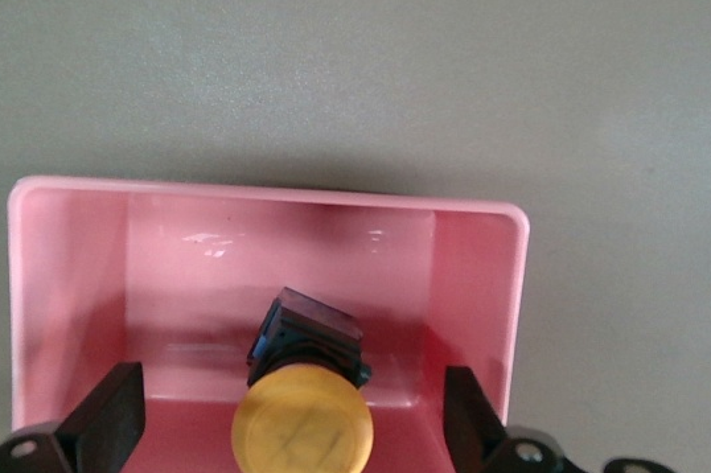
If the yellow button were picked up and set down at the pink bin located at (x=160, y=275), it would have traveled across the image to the left.
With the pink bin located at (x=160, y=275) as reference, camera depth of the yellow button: closer.
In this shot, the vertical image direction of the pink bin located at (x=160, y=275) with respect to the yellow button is up.
